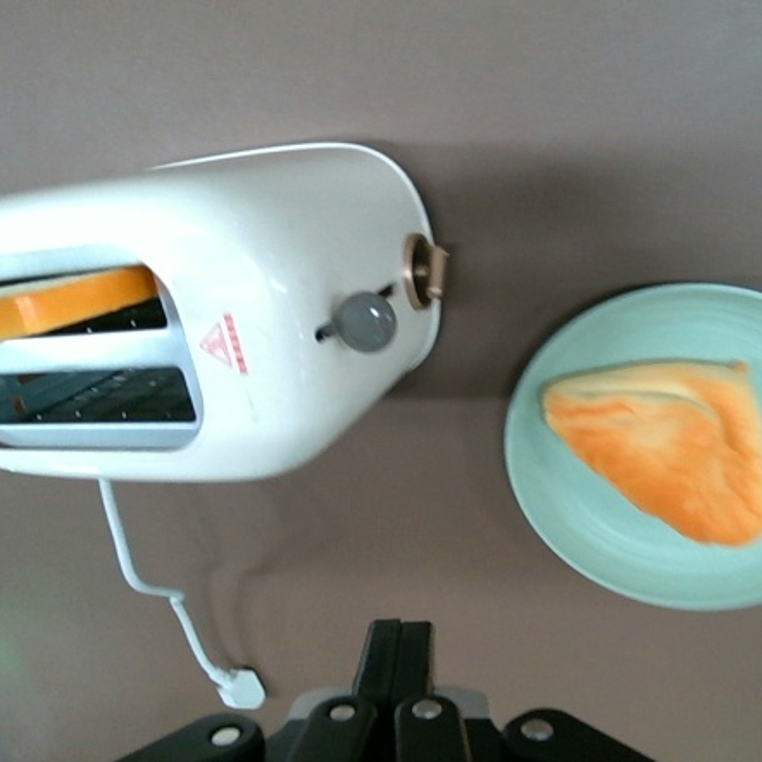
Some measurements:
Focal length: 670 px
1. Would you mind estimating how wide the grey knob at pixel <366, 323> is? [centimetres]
2.3
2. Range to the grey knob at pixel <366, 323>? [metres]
0.251
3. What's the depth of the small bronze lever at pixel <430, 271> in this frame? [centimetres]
33.8
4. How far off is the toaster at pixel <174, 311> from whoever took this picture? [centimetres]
25.6
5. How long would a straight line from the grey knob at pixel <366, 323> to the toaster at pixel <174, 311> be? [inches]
3.0
